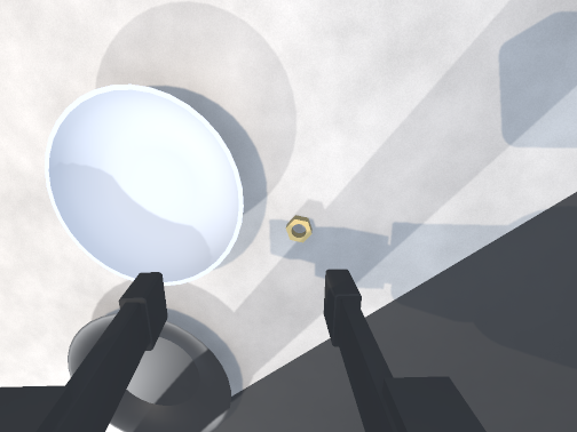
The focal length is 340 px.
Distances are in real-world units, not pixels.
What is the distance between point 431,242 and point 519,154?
0.242ft

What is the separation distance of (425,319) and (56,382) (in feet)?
1.16

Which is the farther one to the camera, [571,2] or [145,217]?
[145,217]

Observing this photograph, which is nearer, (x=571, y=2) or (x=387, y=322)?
(x=571, y=2)

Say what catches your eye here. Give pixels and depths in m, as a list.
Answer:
- nut [299,236]: 0.241 m
- plate [165,386]: 0.308 m
- bowl [143,184]: 0.241 m

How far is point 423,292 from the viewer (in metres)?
0.25

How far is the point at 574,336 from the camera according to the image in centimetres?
25.4

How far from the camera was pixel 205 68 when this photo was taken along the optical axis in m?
0.21

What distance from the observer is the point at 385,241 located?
24.2cm

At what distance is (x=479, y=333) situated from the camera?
26.1 cm

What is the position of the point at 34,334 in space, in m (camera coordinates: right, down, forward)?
(-0.238, 0.111, 0.307)

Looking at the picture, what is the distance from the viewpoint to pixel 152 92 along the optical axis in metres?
0.19

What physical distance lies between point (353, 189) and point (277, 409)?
0.720 ft

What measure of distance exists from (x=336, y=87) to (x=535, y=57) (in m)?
0.11

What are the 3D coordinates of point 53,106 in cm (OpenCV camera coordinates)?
(-16.2, -7.5, 23.2)

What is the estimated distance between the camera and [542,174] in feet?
0.71

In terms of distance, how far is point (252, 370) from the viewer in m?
0.29
